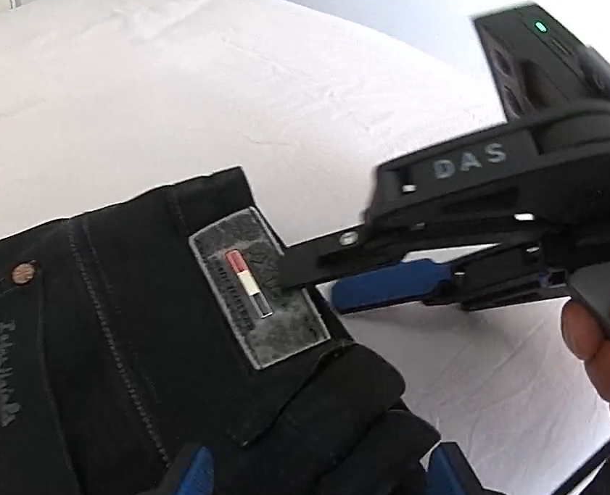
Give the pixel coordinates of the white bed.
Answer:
(101,107)

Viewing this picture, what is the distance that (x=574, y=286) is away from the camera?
0.116 meters

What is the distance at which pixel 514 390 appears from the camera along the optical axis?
0.165 metres

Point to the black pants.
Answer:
(87, 412)

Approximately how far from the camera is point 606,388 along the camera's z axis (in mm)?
103

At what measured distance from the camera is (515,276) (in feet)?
0.498

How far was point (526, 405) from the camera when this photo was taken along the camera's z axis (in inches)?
6.33
